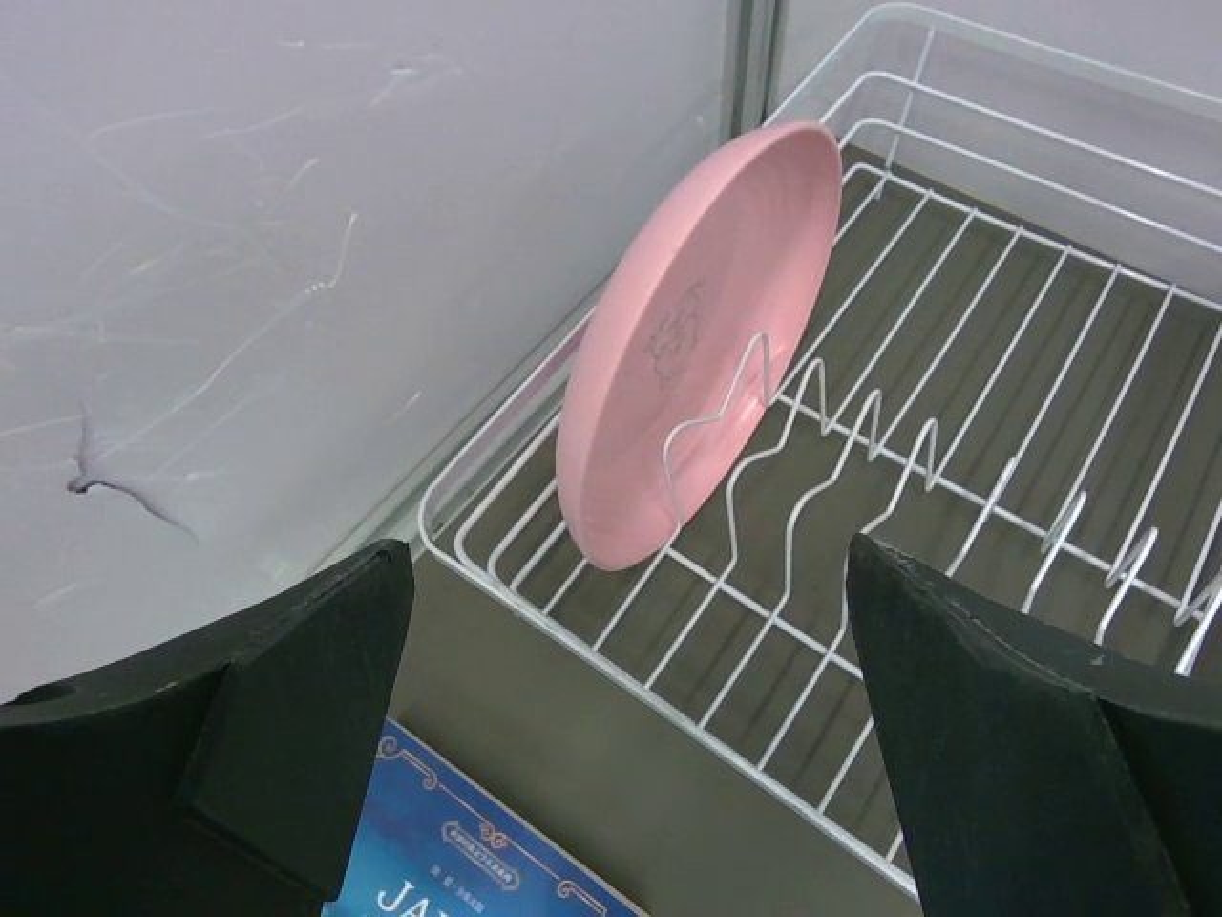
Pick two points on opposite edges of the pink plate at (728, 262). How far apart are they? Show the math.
Real size ≈ 17.5 cm
Edge pixels: (579, 546), (804, 125)
Size in the image = √((804 − 579)² + (546 − 125)²) = 477 px
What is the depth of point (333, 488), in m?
0.429
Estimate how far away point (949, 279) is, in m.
0.460
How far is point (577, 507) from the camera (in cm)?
26.5
